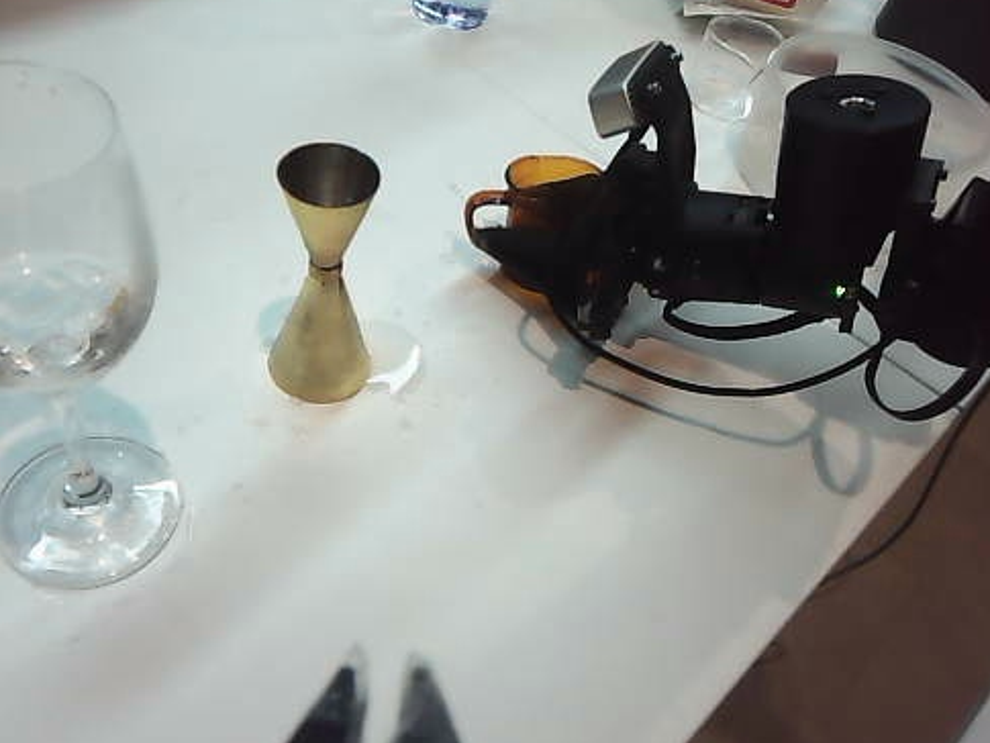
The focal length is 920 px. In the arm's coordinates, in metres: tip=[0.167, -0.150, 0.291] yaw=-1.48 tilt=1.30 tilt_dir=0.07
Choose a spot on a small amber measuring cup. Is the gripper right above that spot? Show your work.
Small amber measuring cup: at (541, 207)
Spot straight below the gripper: below the image
Gap right in the image: about 0.060 m
Gap up in the image: about 0.355 m
Image right, in the arm's axes = (cos(yaw), sin(yaw)) = (cos(-1.48), sin(-1.48)) = (0.091, -0.996)
Image up, in the arm's axes = (-sin(yaw), cos(yaw)) = (0.996, 0.091)
Move = gap right * image right + gap up * image up = 0.060 * (0.091, -0.996) + 0.355 * (0.996, 0.091) = (0.359, -0.027) m
Goal = tip + move = (0.167, -0.150) + (0.359, -0.027) = (0.526, -0.177) m
Distance to move = sqrt(0.359^2 + (-0.027)^2) = 0.360 m
Lined up (within 0.02 m)? 0.360 >= 0.02, so no
